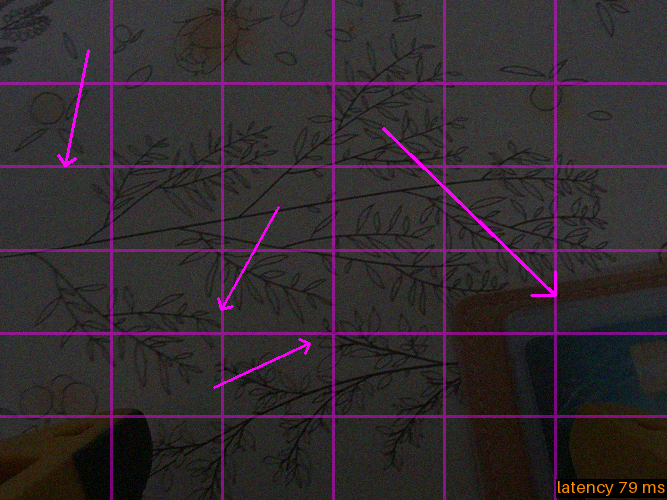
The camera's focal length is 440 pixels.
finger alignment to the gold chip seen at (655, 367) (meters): 0.071 right, then 0.006 up
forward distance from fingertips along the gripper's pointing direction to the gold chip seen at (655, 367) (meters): 0.014
